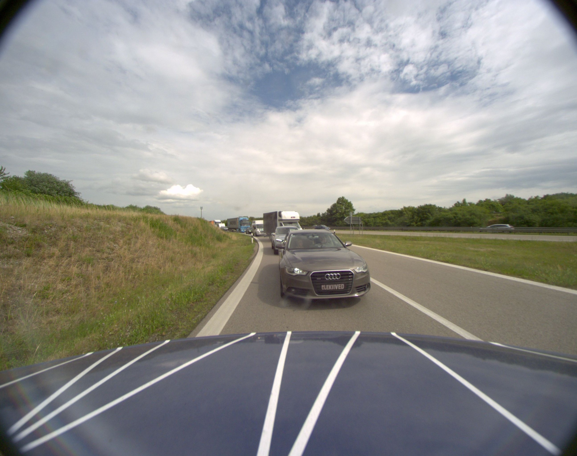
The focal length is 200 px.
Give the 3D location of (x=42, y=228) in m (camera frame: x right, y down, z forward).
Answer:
(-8.00, -0.07, 6.55)

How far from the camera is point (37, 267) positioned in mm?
5310

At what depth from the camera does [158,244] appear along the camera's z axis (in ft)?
34.5

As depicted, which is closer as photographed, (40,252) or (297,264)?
(297,264)

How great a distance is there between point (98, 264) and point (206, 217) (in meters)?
31.3

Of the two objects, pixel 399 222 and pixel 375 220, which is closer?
pixel 399 222

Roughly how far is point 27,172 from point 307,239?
74.1m

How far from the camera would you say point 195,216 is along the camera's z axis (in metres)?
30.8

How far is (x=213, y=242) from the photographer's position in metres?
18.9

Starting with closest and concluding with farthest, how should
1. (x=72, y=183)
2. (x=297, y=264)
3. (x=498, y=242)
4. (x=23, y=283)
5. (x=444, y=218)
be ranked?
(x=297, y=264) → (x=23, y=283) → (x=498, y=242) → (x=444, y=218) → (x=72, y=183)

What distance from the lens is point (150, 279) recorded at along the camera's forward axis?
7559 mm

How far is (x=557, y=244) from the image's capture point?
1522cm

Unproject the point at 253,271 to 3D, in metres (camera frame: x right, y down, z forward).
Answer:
(-1.37, 1.58, 7.73)

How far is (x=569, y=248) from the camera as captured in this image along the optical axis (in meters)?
14.3

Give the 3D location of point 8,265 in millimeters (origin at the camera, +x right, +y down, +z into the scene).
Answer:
(-6800, 849, 4894)

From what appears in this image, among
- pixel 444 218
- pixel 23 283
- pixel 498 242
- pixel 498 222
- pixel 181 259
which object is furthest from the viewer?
pixel 444 218

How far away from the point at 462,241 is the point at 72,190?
79.5m

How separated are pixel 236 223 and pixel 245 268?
4983 centimetres

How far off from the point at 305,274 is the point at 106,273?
6927mm

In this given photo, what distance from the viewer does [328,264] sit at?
4.02m

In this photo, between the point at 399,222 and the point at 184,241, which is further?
the point at 399,222

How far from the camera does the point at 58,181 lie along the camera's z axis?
4912 centimetres

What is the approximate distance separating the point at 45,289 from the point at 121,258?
2.96 m
